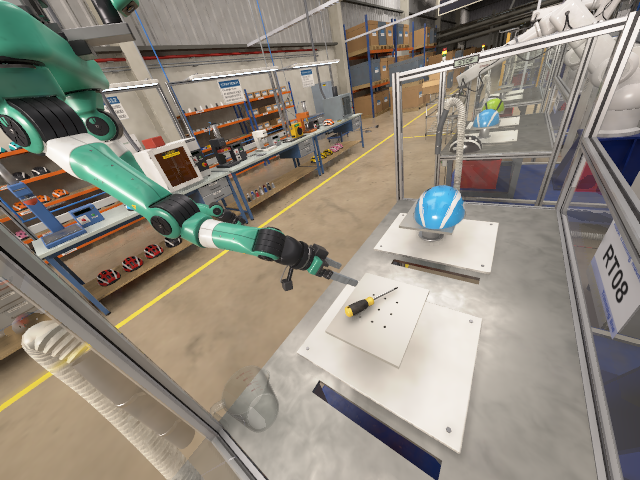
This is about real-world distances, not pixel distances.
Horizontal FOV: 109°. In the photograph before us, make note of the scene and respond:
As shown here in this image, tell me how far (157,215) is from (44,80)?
33.3 cm

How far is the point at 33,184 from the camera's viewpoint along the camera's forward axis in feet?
12.980

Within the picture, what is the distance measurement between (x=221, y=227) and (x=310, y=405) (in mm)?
567

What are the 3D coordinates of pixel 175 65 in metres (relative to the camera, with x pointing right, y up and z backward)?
(-3.325, 4.015, -5.282)

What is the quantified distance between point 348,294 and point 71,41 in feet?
3.606

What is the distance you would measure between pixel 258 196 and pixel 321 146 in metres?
4.488

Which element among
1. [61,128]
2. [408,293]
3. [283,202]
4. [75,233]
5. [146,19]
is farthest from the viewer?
[146,19]

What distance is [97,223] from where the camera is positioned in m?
2.461

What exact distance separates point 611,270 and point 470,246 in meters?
0.470

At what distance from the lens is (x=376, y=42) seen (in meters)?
9.669

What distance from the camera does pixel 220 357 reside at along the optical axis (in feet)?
5.747

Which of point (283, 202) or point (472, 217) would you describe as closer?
point (472, 217)

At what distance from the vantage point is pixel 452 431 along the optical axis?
1.792ft

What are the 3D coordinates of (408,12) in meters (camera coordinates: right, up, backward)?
(5.222, 13.423, -13.544)

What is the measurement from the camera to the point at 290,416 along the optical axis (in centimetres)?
65.6

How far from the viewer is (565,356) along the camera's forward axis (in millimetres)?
635

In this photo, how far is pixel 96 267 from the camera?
11.679 feet

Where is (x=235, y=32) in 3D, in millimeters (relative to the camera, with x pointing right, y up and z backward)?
(-2288, 5619, -6216)

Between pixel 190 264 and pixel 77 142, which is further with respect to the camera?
pixel 190 264

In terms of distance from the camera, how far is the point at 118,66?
14.901 feet

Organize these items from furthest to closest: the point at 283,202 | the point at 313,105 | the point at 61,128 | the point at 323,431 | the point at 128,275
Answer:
the point at 313,105 → the point at 283,202 → the point at 128,275 → the point at 323,431 → the point at 61,128

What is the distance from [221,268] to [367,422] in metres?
2.285

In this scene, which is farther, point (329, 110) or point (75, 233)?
point (329, 110)
